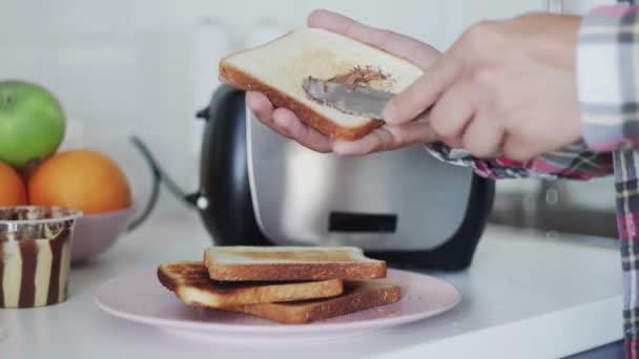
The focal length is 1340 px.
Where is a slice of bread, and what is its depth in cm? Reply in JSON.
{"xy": [314, 62], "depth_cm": 97.8}
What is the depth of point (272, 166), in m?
1.07
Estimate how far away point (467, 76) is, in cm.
81.3
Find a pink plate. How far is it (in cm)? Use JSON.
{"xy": [253, 329], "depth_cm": 82.6}
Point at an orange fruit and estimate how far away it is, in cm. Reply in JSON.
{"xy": [80, 182], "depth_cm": 106.3}
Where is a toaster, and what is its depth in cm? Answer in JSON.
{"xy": [332, 194], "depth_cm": 106.5}
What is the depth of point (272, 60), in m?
0.97
